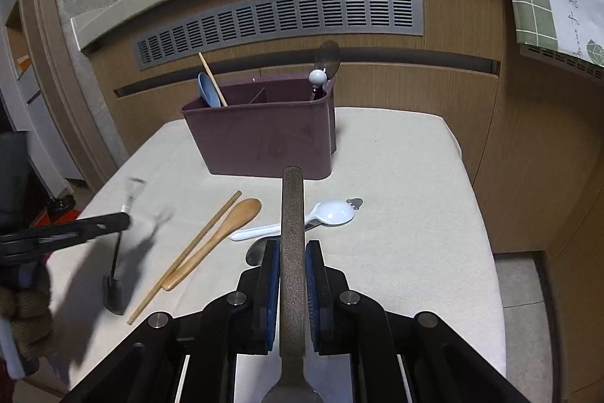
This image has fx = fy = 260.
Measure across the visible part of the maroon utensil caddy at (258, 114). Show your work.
True span ≈ 13.3 cm
Opposite edges: (257, 79), (260, 177)
Span in the image = √((260 - 257)² + (177 - 79)²) = 98 px
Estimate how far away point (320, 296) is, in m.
0.078
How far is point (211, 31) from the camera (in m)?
0.405
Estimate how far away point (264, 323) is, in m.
0.070
